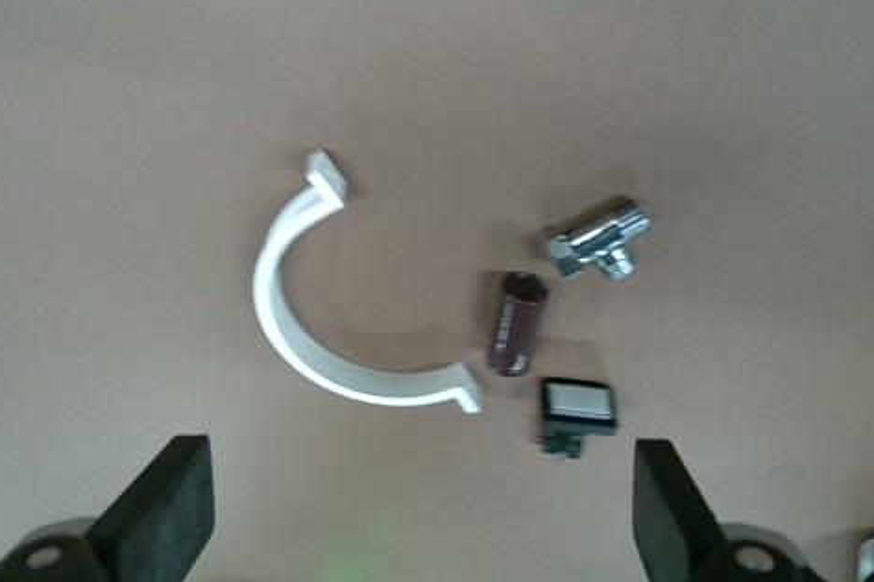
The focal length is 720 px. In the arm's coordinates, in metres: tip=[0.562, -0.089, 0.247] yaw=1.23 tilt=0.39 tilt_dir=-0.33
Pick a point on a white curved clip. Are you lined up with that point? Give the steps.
White curved clip: pixel (451, 383)
Spot straight below the gripper: (444, 105)
Gap right in the image ≈ -0.002 m
Gap up in the image ≈ -0.186 m
Image right, in the arm's axes = (cos(yaw), sin(yaw)) = (cos(1.23), sin(1.23)) = (0.334, 0.942)
Image up, in the arm's axes = (-sin(yaw), cos(yaw)) = (-0.942, 0.334)
Move = gap right × image right + gap up × image up = -0.002 × (0.334, 0.942) + (-0.186) × (-0.942, 0.334) = (0.175, -0.064) m
Target = tip + move = (0.562, -0.089) + (0.175, -0.064) = (0.737, -0.153) m
Distance to move = √(0.175² + (-0.064)²) = 0.186 m
Lined up (within 0.02 m)? 0.186 ≥ 0.02, so no
